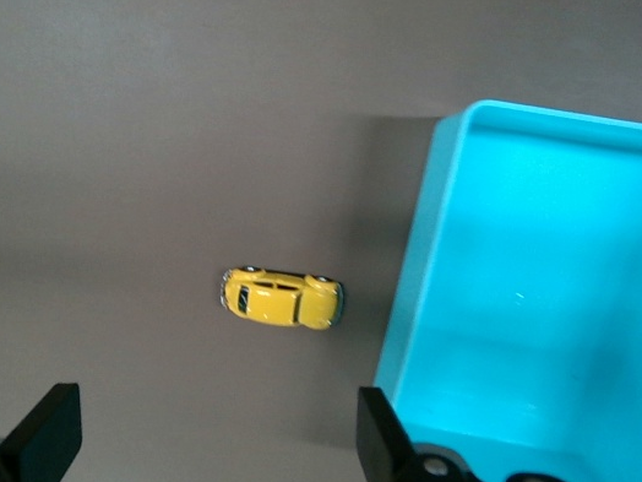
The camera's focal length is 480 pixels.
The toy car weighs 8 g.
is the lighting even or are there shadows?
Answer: Dim, with soft shadows on the surface
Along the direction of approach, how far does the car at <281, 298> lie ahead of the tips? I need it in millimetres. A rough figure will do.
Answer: 257 mm
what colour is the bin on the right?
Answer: Bright light blue
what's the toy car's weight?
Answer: 8 g
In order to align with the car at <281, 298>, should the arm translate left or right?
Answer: right
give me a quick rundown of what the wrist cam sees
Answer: A small yellow toy car sits on a plain grey surface, to the left of a blue plastic bin that runs out of frame. The bin looks empty, and black gripper fingers show at the bottom edge.
